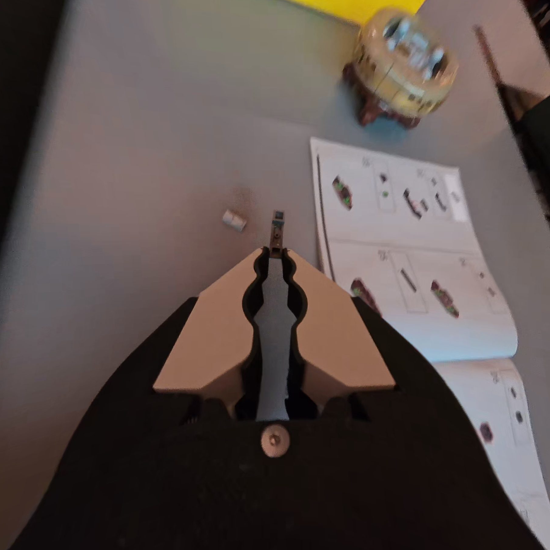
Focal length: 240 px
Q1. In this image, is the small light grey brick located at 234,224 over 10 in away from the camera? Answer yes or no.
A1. no

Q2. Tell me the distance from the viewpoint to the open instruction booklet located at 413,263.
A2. ~8.3 in

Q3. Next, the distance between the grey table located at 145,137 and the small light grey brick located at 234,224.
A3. ~3.6 in

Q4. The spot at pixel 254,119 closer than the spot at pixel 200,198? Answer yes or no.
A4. no

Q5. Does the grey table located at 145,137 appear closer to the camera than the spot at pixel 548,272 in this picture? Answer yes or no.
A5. yes

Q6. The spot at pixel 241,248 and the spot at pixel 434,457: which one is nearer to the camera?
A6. the spot at pixel 434,457

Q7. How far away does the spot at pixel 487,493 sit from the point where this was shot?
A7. ~1.8 in

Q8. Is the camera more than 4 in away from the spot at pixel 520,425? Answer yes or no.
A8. yes

